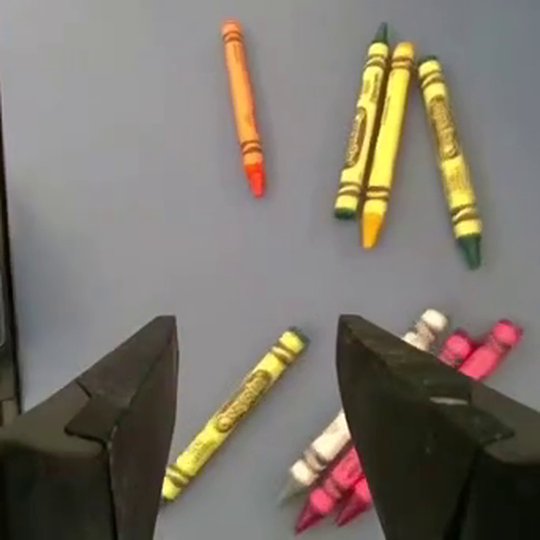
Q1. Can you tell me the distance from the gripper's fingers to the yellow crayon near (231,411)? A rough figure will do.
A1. 9 centimetres

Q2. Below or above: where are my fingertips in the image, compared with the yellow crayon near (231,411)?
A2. above

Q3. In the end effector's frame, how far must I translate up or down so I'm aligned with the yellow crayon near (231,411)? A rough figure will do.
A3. down 7 centimetres

